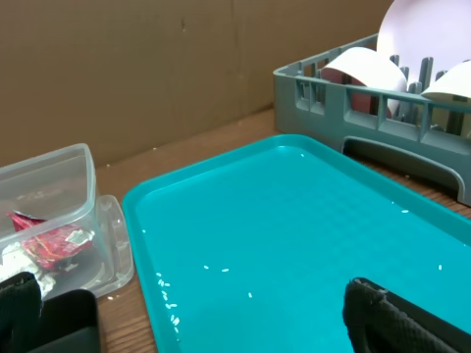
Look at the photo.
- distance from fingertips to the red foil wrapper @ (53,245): 24.6 centimeters
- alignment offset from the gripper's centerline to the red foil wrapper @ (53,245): left by 13.3 centimeters, down by 11.7 centimeters
